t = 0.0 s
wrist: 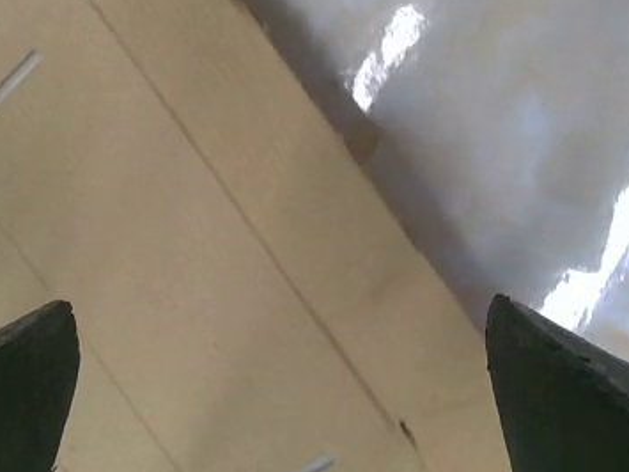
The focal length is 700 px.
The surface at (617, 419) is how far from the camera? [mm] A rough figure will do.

93 millimeters.

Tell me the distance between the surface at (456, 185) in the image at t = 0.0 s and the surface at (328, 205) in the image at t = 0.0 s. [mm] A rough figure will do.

41 millimeters.

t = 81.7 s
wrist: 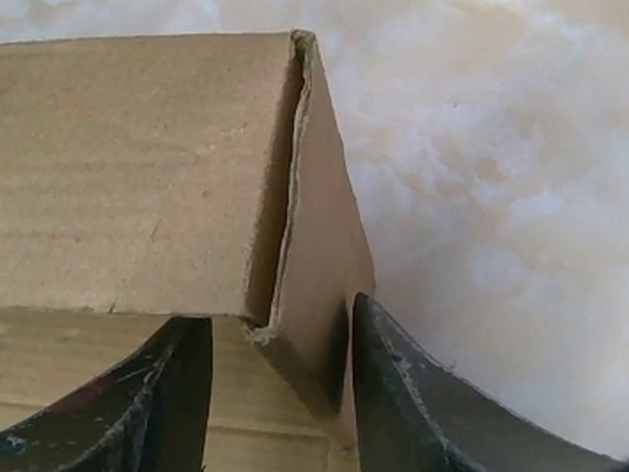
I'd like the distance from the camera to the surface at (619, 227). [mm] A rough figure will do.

182 millimeters.

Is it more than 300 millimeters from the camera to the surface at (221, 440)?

Nope.

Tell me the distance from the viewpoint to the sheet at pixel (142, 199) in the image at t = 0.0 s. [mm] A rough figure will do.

243 millimeters.

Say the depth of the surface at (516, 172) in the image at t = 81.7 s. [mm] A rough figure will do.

194 millimeters.

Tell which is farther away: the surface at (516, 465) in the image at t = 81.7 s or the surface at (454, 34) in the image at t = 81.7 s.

The surface at (454, 34) in the image at t = 81.7 s.

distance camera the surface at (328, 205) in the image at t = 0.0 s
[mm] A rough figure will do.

226 millimeters.

